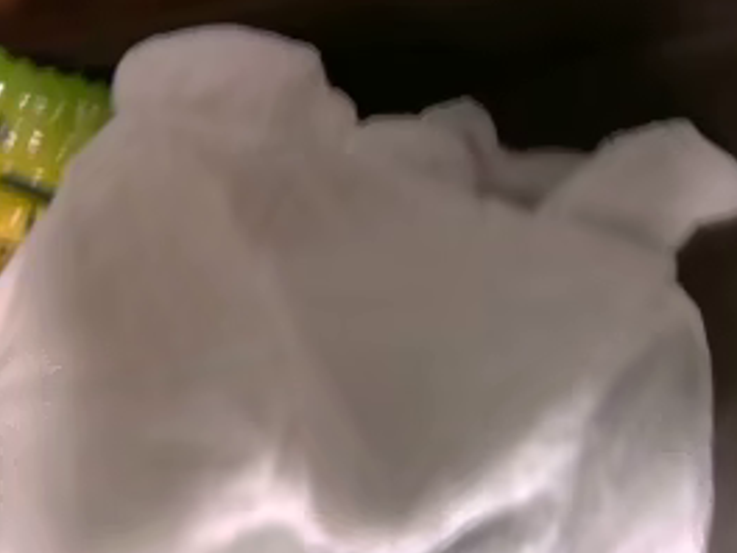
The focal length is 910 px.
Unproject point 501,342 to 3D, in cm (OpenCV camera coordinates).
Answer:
(1.7, 0.8, 11.4)

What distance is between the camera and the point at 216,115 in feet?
0.380

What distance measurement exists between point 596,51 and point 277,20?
0.046 m

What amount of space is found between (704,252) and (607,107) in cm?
2.6

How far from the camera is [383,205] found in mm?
115

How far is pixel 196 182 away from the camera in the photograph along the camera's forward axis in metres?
0.113

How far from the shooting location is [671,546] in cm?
12.7

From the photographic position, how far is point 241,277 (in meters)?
0.112

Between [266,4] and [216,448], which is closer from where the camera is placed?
[216,448]

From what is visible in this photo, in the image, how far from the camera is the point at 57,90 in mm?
124

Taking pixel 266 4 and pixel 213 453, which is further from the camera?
pixel 266 4

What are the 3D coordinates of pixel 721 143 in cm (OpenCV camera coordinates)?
(5.2, -2.0, 12.9)

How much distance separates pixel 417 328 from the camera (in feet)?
0.372

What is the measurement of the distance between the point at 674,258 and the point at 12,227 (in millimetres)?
86

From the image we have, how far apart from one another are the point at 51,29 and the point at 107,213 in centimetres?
3.9

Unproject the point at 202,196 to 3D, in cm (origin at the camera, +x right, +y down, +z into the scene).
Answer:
(-1.9, -1.0, 11.3)

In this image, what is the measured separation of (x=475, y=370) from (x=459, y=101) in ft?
0.135

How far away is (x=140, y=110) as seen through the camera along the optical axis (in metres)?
0.117

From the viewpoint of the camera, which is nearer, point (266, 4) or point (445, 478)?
point (445, 478)

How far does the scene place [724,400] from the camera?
0.131 meters

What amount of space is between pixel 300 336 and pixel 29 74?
4.9 cm
